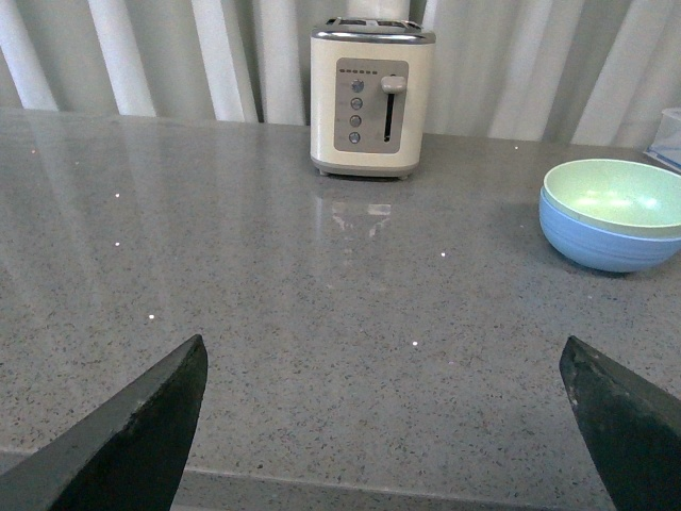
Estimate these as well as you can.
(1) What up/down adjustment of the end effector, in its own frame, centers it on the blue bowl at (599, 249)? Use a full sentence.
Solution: In the tool frame, the vertical correction needed to align with the blue bowl at (599, 249) is 4.2 in down.
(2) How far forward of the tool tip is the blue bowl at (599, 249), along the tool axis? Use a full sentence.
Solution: Only counting the approach direction, the blue bowl at (599, 249) is forward of the fingertip plane by 9.8 in.
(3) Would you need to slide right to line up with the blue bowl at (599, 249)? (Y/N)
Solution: Y
